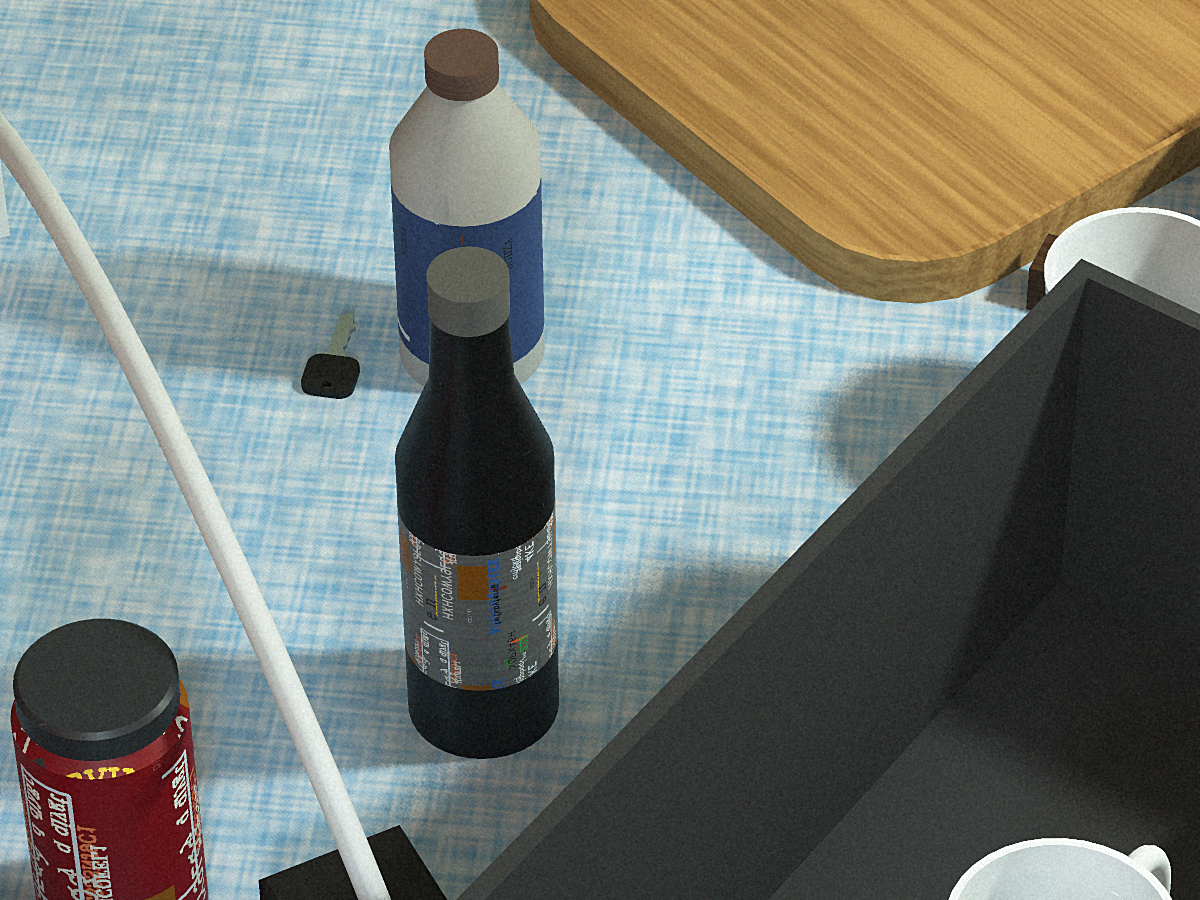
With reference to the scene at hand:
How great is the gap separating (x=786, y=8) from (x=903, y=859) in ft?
1.681

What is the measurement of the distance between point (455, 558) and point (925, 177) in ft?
1.332

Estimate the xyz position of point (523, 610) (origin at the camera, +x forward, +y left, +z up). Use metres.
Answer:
(1.797, 0.029, -0.061)

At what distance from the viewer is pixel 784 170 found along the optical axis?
6.854ft

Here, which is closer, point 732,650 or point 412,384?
point 732,650

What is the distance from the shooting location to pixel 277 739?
1857mm

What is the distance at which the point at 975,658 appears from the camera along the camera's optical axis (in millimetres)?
1866

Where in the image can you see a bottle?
(466,193)

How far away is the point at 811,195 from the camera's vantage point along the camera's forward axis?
2077mm

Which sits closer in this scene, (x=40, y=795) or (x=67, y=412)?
(x=40, y=795)

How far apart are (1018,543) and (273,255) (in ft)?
1.275

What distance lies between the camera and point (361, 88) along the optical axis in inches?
84.07

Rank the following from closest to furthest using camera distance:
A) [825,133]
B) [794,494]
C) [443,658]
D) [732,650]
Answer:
[732,650]
[443,658]
[794,494]
[825,133]

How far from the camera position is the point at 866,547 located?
1723 mm

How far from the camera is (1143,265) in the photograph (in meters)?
1.935

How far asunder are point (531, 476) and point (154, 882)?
20.5 centimetres

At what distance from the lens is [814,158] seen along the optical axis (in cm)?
209.5

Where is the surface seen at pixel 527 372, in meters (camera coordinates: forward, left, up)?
(1.997, 0.031, 0.033)
